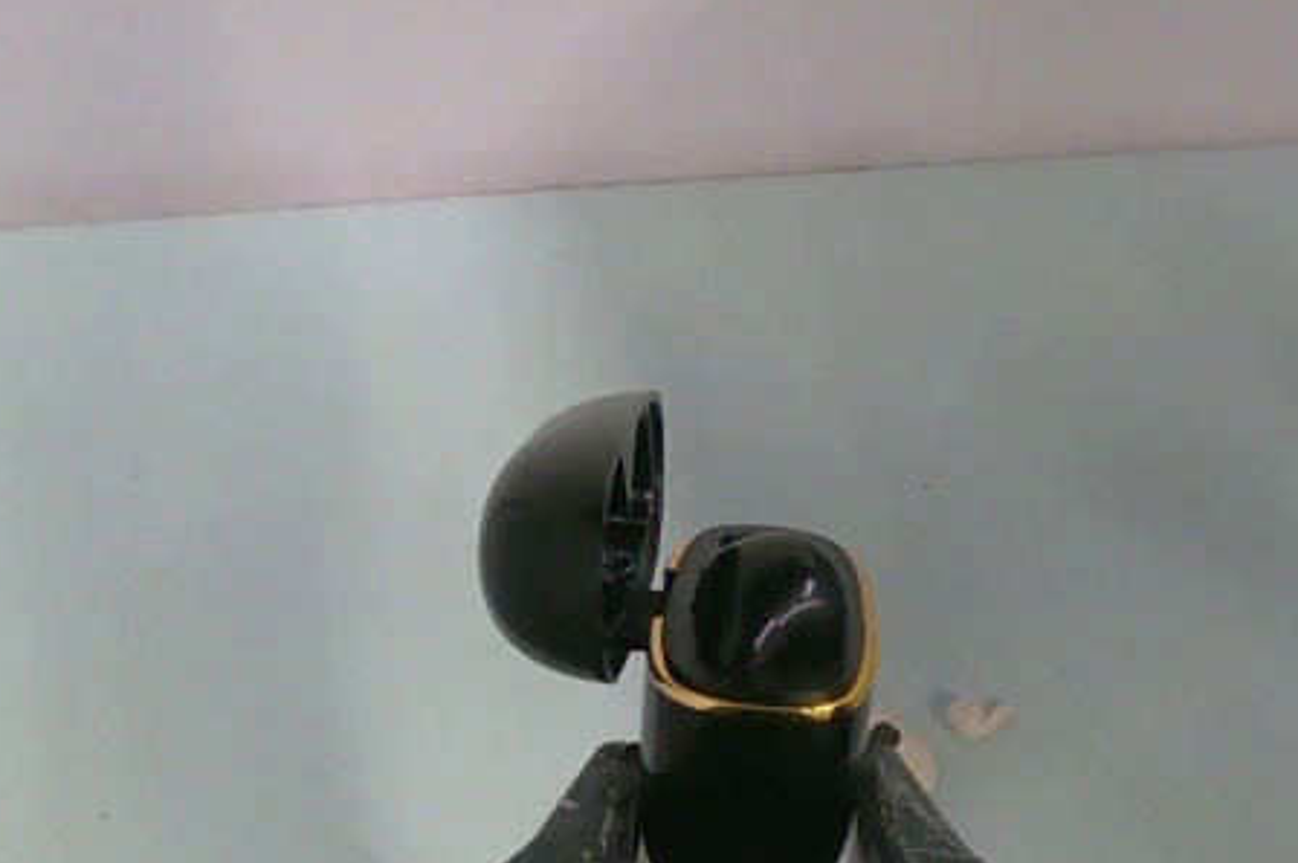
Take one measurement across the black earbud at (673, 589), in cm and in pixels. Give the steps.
Real span: about 5.3 cm
Edge pixels: (562, 412), (838, 851)
Span in pixels = sqrt((838 - 562)^2 + (851 - 412)^2) = 519 px
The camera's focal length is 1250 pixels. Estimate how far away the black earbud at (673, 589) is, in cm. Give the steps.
Distance = focal length * real span / span in pixels = 1250 * 5.3 / 519 = 12.8 cm
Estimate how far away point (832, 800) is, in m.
0.123
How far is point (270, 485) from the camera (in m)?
0.560
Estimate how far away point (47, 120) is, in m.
0.595
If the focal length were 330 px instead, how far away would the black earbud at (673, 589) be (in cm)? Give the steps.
Distance = focal length * real span / span in pixels = 330 * 5.3 / 519 = 3.4 cm
